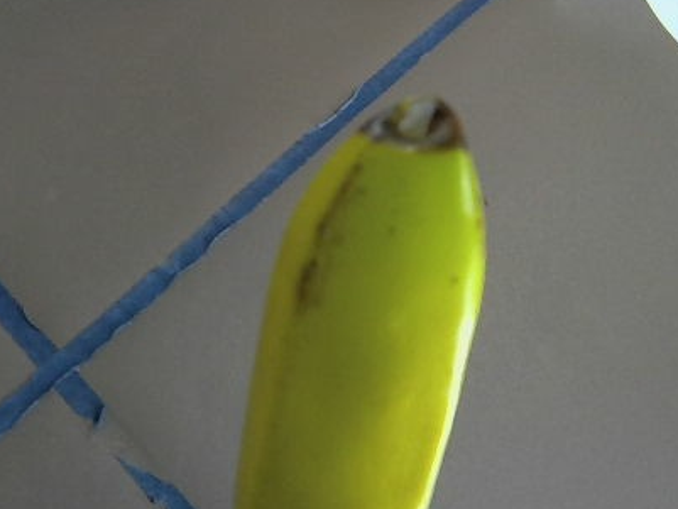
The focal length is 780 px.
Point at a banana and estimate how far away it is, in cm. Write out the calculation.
Pixel: (376, 284)
Endpoints: (263, 333), (462, 373)
Span in pixels = √((462 - 263)² + (373 - 333)²) = 203 px
Actual span ≈ 3.0 cm
Distance from the camera = focal length · actual span / span in pixels = 780 · 3.0 / 203 = 11.5 cm
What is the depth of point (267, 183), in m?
0.348
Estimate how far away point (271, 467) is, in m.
0.116
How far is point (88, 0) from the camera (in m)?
0.352
